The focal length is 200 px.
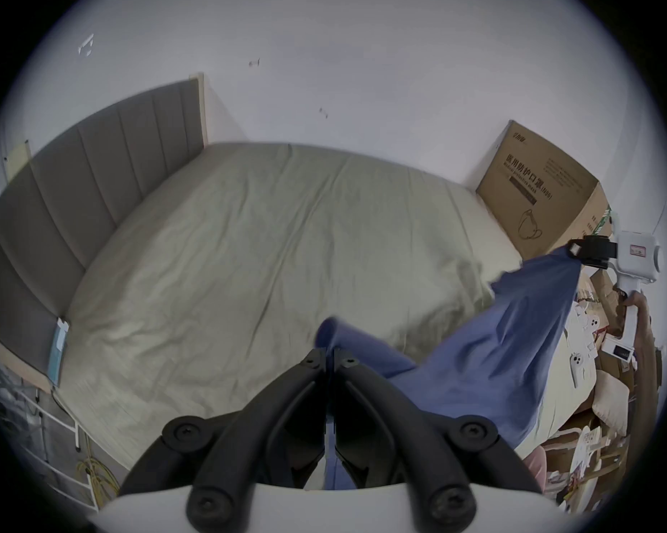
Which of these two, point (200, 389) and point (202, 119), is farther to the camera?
point (202, 119)

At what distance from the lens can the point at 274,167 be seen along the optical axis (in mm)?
638

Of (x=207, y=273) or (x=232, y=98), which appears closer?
(x=207, y=273)

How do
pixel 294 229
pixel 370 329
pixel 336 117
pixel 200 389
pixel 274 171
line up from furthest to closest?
pixel 336 117, pixel 274 171, pixel 294 229, pixel 370 329, pixel 200 389

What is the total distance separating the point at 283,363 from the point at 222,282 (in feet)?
0.606

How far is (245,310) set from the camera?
0.316 meters

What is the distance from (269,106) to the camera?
695mm

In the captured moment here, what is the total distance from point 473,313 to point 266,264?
464mm

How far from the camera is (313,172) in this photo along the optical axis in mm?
650

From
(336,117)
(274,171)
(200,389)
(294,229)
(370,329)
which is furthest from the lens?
(336,117)

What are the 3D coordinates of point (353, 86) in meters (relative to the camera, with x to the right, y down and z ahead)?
(0.087, -0.750, 0.631)

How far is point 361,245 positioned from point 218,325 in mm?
335

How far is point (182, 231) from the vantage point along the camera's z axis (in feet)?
1.300

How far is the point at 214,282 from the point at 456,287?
523 millimetres

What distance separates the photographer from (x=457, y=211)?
2.264ft

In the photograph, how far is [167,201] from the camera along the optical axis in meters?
0.459

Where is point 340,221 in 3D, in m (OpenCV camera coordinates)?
(0.017, -0.113, 0.501)

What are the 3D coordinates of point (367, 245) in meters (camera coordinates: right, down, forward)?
(0.078, -0.049, 0.464)

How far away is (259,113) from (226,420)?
1.041 m

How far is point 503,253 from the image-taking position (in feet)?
1.933

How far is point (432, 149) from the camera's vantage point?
825mm

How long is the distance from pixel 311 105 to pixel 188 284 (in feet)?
2.778
